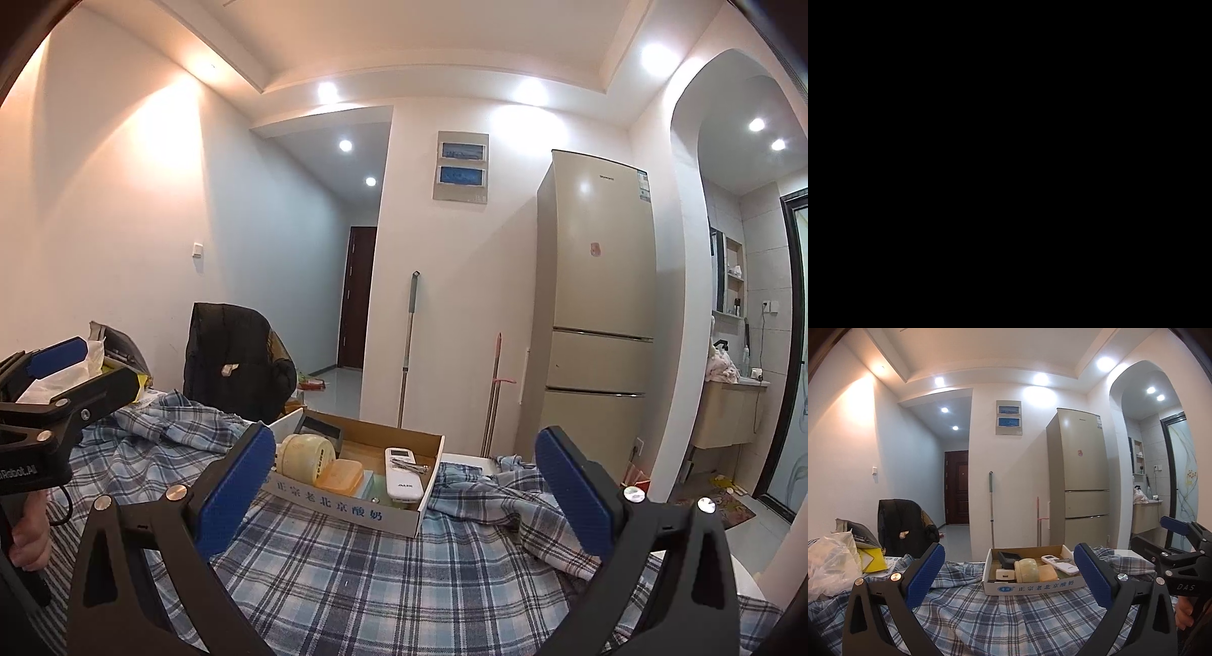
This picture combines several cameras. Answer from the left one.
The pale round jar at (306, 455) from the surface at (456, 227), distance?
A. 105.1 centimetres B. 163.7 centimetres
Answer:
B
The yellow block at (342, 478) from the shallow cardboard box at (349, 508), distance?
A. 2.2 centimetres B. 3.6 centimetres C. 1.3 centimetres D. 5.8 centimetres
Answer:
B
The surface at (218, 250) from the white remote at (403, 480), distance?
A. 113.2 centimetres B. 233.4 centimetres C. 54.9 centimetres D. 26.6 centimetres
Answer:
B
The surface at (241, 226) from the surface at (528, 208), distance?
A. 216.8 centimetres B. 132.3 centimetres C. 355.2 centimetres D. 80.8 centimetres
Answer:
A
The surface at (562, 441) from the surface at (619, 181), distance?
A. 51.2 centimetres B. 152.4 centimetres C. 88.3 centimetres
Answer:
B
how far away is the surface at (241, 226) from the camera in this shot
A. 116.6 centimetres B. 420.8 centimetres C. 221.5 centimetres D. 799.6 centimetres
Answer:
C
I want to know how far the shallow cardboard box at (349, 508) is from the camera.
A. 27.9 centimetres B. 50.3 centimetres
Answer:
A
